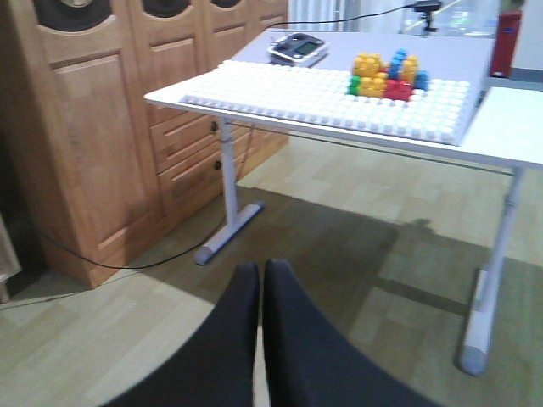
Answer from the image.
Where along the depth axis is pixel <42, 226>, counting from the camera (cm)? Around 148 cm.
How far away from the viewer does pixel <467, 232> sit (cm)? Around 175 cm.
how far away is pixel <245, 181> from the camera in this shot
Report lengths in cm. Around 222 cm.
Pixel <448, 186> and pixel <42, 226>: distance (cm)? Around 181 cm.
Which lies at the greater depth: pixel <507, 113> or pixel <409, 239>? Pixel <409, 239>.
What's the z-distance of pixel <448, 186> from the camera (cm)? Around 209 cm.
